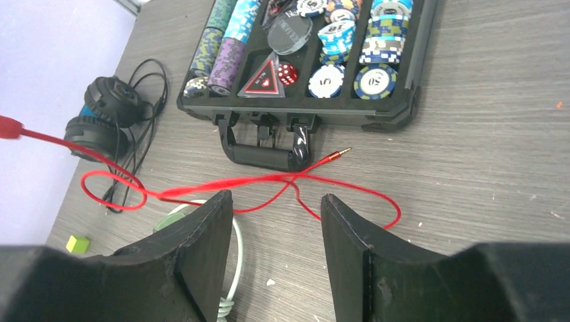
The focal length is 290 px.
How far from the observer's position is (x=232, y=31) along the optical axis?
0.391 metres

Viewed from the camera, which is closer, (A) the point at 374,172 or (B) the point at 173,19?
(A) the point at 374,172

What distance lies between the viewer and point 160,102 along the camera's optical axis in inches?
21.39

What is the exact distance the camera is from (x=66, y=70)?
702mm

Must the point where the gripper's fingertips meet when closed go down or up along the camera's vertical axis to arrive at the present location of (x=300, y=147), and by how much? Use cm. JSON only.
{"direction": "up", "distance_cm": 3.6}

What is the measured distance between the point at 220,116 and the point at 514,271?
1.246 feet

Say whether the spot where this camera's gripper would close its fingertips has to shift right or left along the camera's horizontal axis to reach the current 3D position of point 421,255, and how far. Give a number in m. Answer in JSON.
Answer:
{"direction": "right", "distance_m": 0.037}

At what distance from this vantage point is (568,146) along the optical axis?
8.99 inches

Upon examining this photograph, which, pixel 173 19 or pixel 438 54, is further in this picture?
pixel 173 19

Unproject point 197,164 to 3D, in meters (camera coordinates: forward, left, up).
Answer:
(0.452, 0.131, 0.001)

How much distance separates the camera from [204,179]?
434 mm

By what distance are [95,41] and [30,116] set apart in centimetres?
24.4

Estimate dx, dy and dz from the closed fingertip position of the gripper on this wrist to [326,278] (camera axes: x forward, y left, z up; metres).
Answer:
(0.147, -0.049, -0.098)

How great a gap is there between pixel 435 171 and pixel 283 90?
186 mm

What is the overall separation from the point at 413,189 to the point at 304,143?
0.392 feet

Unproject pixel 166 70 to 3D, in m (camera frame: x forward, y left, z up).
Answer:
(0.587, 0.233, 0.191)

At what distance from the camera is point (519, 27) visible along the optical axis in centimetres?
27.2

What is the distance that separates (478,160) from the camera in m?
0.257

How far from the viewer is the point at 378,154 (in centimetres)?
30.7

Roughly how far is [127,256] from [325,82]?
278mm

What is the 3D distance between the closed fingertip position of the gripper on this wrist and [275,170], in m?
0.208

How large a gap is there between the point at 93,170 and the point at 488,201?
27.28 inches

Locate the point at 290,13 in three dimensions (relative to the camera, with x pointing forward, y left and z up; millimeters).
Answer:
(354, -11, 185)

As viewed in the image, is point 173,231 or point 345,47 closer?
point 173,231

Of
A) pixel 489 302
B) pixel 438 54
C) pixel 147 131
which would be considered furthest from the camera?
pixel 147 131

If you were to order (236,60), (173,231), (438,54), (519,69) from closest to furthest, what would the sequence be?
(173,231) → (519,69) → (438,54) → (236,60)

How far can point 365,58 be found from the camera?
27.7 centimetres
